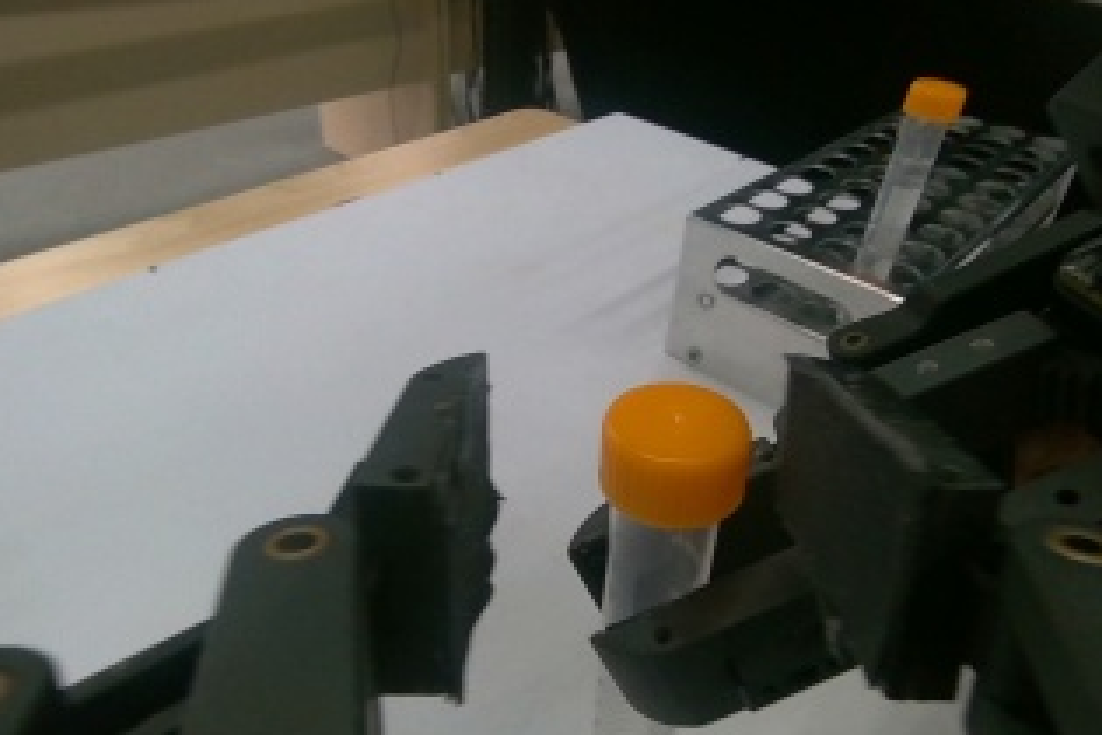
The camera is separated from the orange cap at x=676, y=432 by 0.11 metres.
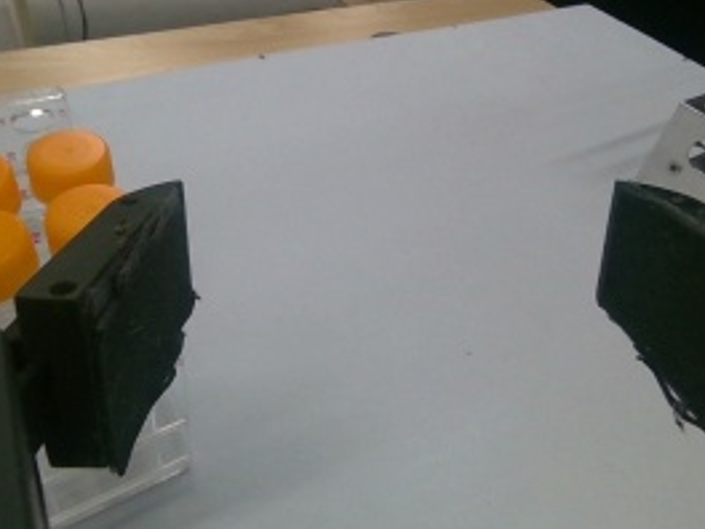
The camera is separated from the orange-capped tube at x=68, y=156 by 0.15 metres.
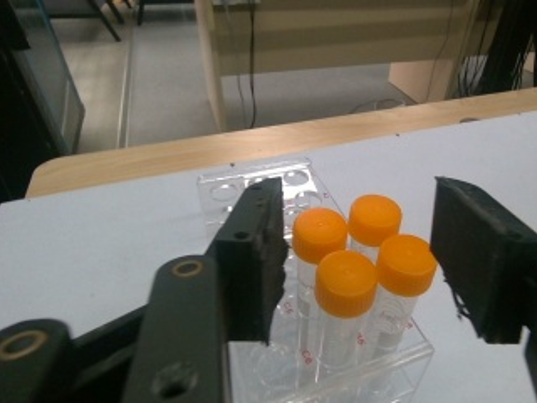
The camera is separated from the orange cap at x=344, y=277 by 0.12 metres.
